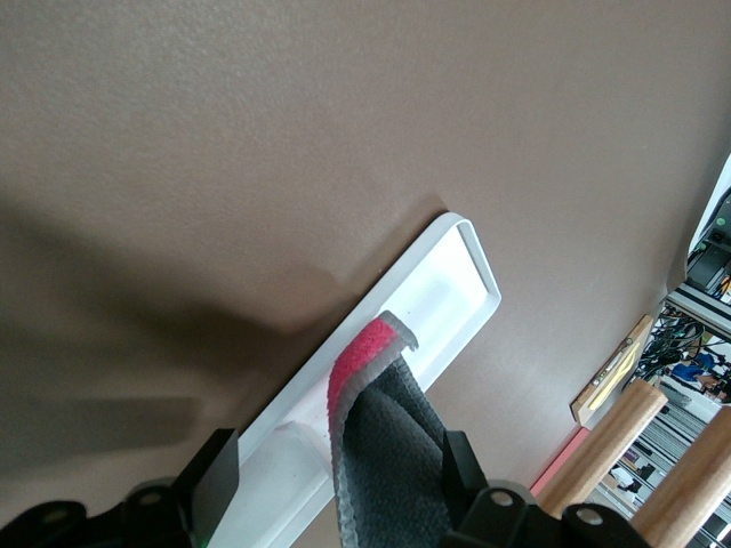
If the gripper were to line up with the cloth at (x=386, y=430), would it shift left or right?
Right, no doubt.
